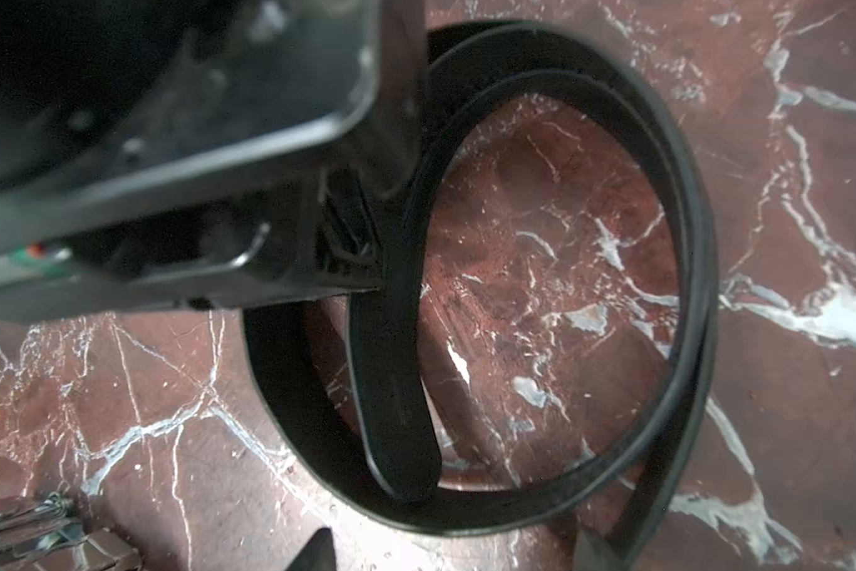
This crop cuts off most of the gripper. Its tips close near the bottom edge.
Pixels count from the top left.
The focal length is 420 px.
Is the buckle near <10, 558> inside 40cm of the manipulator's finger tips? yes
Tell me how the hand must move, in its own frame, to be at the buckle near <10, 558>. left: 17.5cm, down: 6.8cm and forward: 4.4cm
